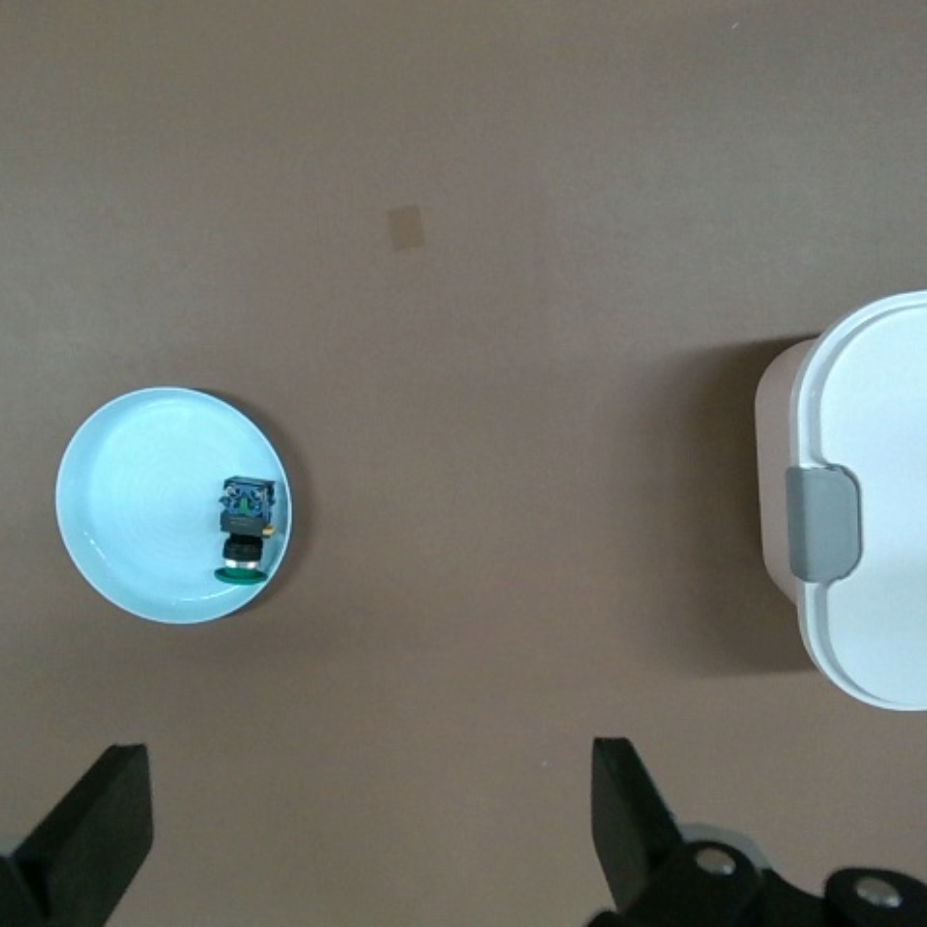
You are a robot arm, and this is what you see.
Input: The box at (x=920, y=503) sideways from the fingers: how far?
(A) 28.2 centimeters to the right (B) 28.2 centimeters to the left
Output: A
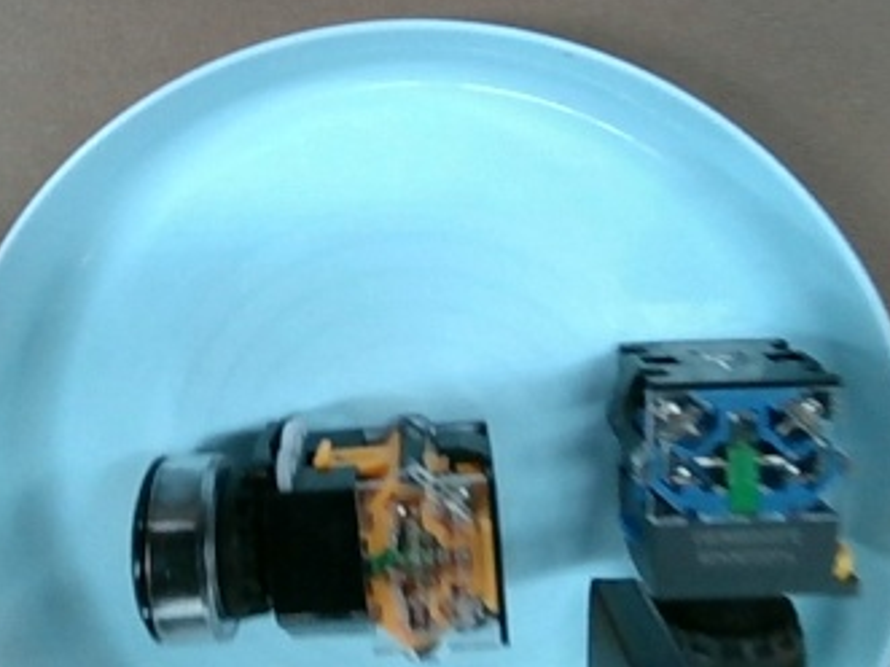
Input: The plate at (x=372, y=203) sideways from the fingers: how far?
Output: 1.4 centimeters to the right
